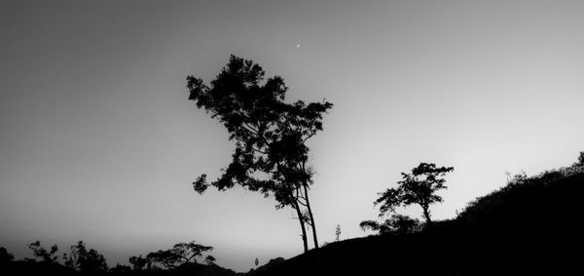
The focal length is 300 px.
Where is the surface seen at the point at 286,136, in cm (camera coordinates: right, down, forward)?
(-43, -16, 2375)

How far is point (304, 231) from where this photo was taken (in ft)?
77.6

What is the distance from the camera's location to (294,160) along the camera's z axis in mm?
24391

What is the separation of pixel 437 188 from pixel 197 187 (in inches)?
1368

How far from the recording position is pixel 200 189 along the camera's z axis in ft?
78.6

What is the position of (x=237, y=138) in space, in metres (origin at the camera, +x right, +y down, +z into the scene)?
(-4.63, 0.00, 25.06)

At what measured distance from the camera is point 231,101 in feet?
79.9

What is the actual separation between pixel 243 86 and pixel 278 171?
7.51 meters

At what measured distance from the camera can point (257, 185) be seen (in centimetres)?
2448

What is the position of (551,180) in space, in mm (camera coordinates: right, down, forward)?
(14539, 2400, 16688)

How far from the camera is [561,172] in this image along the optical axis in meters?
20.4

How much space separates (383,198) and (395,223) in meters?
4.80

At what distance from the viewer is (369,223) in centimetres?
4966

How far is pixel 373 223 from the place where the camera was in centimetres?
4950

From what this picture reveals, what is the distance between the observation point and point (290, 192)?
23.9 m

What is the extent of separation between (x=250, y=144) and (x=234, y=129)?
1872mm

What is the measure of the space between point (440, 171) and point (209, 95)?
113 feet
